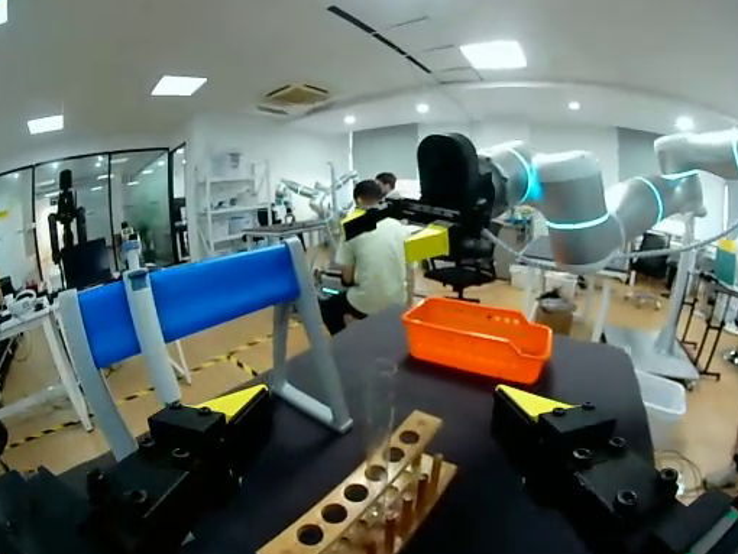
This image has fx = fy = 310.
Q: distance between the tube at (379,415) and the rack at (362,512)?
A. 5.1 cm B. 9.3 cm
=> B
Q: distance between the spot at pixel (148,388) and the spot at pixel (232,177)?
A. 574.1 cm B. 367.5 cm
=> B
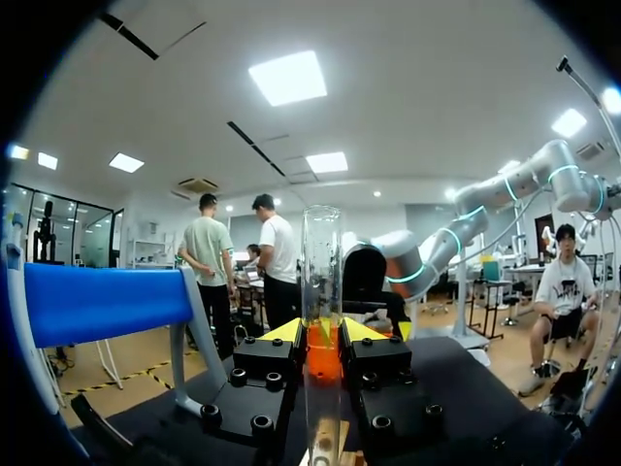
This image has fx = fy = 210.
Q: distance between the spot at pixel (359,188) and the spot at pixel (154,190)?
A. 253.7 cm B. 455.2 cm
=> B
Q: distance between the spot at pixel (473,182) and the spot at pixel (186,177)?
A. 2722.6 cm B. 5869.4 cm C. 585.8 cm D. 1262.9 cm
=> C
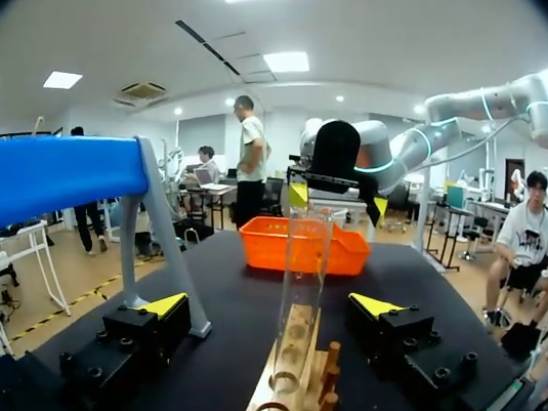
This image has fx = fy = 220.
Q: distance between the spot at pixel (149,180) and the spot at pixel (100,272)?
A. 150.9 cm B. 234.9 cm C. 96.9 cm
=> B
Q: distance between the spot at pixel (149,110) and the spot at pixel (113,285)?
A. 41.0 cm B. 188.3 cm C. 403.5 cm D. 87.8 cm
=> C
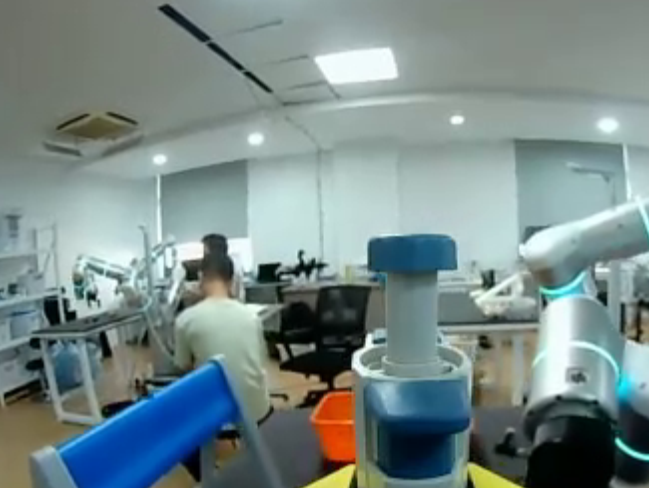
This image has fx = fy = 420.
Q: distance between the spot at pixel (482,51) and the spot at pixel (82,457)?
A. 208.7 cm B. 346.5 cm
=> B
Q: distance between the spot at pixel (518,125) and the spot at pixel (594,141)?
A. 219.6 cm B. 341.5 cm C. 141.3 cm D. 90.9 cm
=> C
